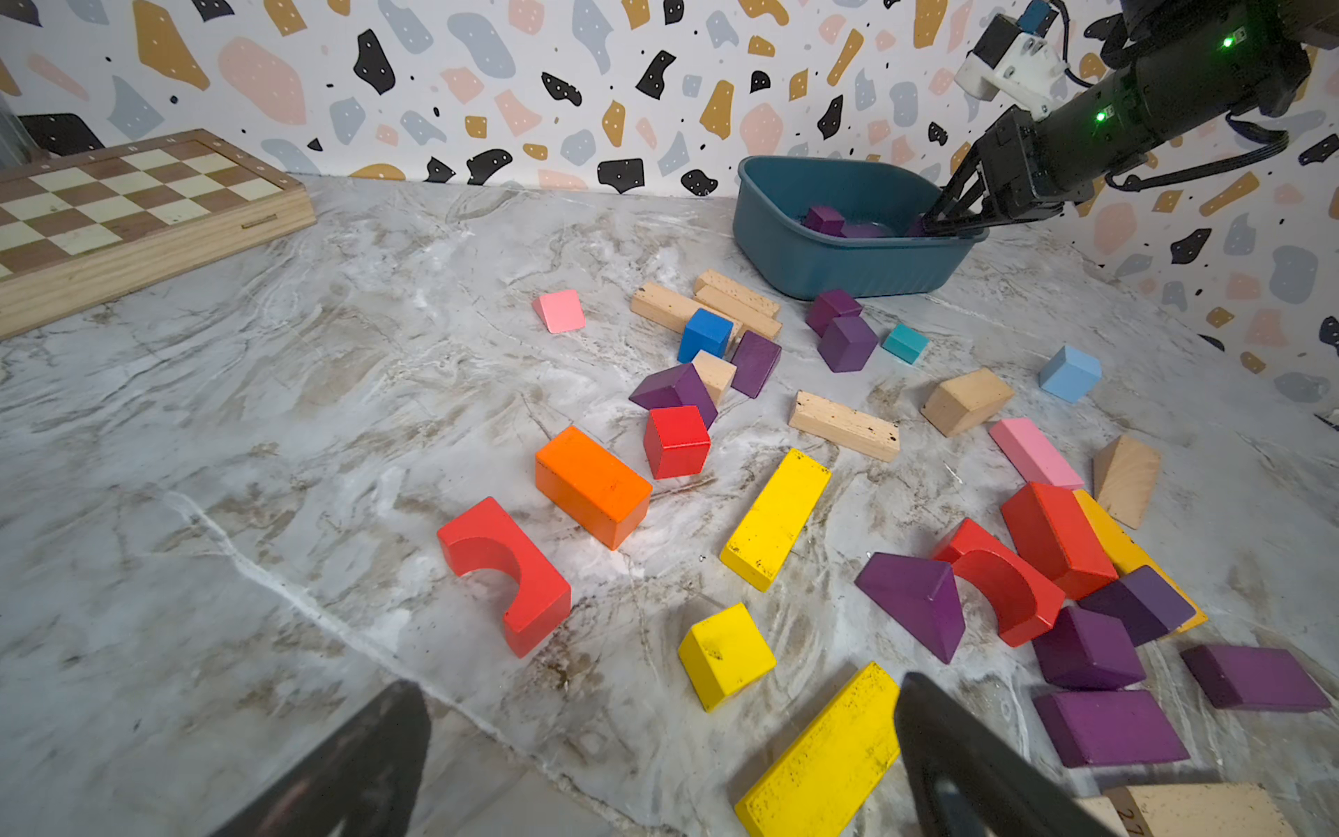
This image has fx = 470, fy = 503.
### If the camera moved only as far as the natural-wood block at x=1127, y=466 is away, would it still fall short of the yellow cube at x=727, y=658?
no

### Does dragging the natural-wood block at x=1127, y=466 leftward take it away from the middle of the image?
no

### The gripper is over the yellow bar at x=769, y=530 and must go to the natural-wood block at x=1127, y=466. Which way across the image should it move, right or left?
right

